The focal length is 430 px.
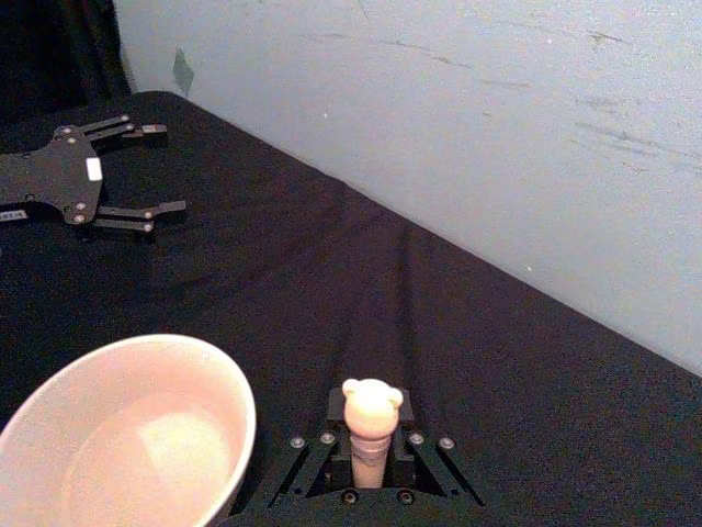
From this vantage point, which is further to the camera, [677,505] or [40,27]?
[40,27]

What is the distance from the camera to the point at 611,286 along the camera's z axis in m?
0.38

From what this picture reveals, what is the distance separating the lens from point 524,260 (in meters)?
0.42

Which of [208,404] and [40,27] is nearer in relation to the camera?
[208,404]

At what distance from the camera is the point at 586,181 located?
350mm

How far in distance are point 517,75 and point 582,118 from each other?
6.2 centimetres

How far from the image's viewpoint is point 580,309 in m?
0.41

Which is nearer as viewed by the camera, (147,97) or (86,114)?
(86,114)

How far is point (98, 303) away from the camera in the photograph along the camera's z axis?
0.39 meters

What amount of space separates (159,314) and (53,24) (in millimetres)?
673

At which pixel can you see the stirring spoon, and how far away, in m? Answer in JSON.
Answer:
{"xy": [371, 424], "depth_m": 0.134}

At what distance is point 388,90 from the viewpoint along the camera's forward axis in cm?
44.2

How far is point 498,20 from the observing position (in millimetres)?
337

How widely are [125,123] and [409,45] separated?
0.848 ft

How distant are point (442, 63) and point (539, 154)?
0.389 ft

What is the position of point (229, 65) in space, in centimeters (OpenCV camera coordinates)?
(-16.8, -28.1, 60.9)

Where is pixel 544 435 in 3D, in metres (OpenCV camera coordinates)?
(0.142, 0.124, 0.310)

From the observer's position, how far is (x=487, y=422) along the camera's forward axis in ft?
1.04
